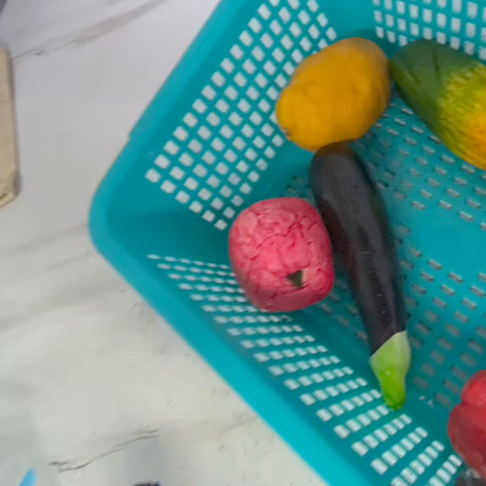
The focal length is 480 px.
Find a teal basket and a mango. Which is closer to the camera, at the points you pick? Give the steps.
Teal basket: at (146, 262), depth ≈ 27.1 cm
Mango: at (332, 92), depth ≈ 31.1 cm
Depths: 27.1 < 31.1
Closer: teal basket
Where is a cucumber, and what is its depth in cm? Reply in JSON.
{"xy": [468, 108], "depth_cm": 28.2}
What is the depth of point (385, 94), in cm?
32.6
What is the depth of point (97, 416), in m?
0.372
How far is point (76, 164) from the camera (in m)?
0.476
